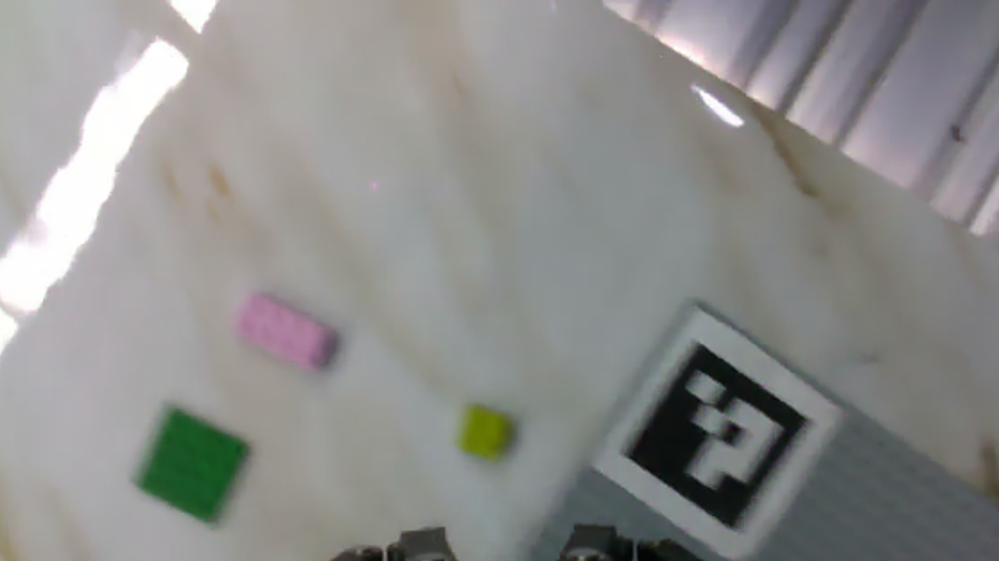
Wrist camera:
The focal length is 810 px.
If the image is read out row by row starting from the top, is the pink brick seen at (x=275, y=328) reached after the green brick seen at (x=196, y=459)?
No.

Which half of the photo would you search to find the pink brick seen at (x=275, y=328), right or left?
Left.

If this photo were printed and then turned round through a half circle, which side would the green brick seen at (x=196, y=459) be on, right or left?
Right.

To push the green brick seen at (x=196, y=459) off the farther of the photo's left and right edges, which side of it do I poke, left or right?
Left.

